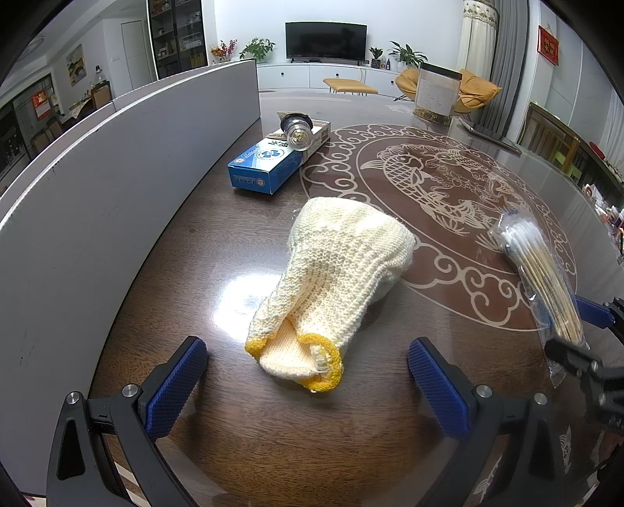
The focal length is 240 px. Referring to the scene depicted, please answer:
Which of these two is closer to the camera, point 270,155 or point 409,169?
point 270,155

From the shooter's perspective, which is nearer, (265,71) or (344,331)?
(344,331)

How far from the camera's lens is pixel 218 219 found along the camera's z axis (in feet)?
0.552

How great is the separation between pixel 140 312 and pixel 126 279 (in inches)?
1.00

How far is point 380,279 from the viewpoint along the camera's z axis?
3.85 inches

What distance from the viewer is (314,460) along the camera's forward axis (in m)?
0.082

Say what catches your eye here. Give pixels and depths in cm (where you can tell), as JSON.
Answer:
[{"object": "curved grey partition", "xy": [117, 176], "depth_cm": 10.1}, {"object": "clear container", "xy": [437, 94]}, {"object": "bag", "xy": [542, 269]}, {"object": "glass bulb", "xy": [297, 131]}, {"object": "cream knitted glove", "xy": [343, 265], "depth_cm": 9.8}, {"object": "blue box", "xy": [273, 160], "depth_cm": 17.2}]

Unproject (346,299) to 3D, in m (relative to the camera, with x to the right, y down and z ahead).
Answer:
(0.016, 0.011, 0.095)

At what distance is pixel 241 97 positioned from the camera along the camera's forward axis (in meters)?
0.232

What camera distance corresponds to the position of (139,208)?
12.9 cm

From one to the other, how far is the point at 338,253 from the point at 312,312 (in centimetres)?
2.6

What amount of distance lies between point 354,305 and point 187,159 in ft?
0.582

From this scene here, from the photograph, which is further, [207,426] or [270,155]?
[270,155]

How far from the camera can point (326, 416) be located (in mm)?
94

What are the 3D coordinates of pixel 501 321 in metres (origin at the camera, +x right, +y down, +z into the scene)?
(0.126, 0.031, 0.116)

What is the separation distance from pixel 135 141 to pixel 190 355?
13.2cm

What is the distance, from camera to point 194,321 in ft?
0.398

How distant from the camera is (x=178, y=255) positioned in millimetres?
149
